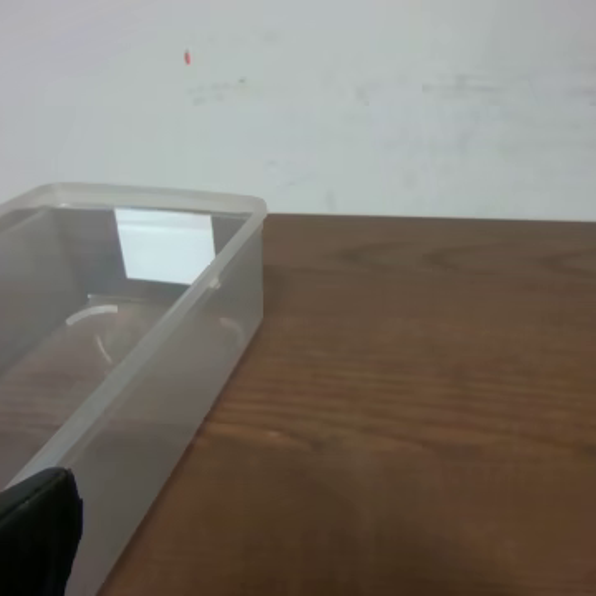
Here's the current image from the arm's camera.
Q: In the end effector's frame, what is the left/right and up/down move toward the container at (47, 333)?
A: 24.9 cm left; 13.1 cm down
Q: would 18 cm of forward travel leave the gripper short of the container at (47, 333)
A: yes
